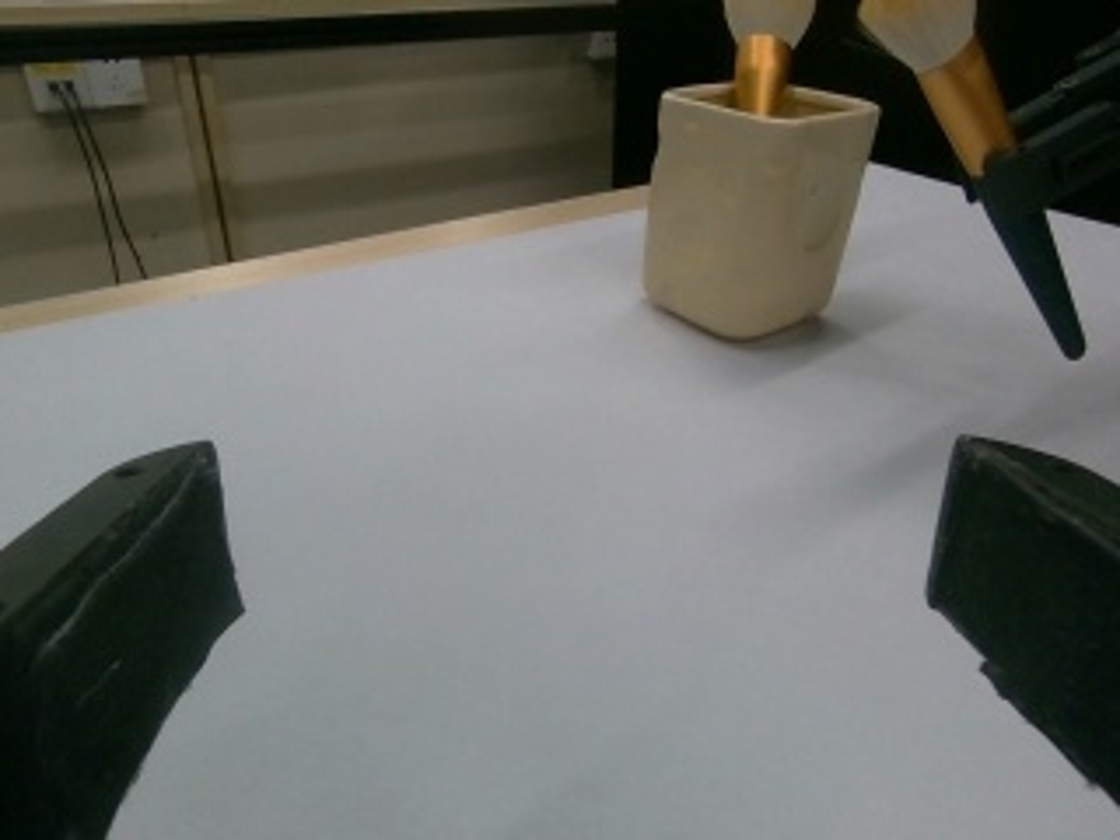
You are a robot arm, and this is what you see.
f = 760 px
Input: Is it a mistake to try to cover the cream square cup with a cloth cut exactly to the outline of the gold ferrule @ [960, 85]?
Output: yes
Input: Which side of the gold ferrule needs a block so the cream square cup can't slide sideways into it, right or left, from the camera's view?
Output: left
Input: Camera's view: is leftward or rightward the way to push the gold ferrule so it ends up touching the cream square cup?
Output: leftward
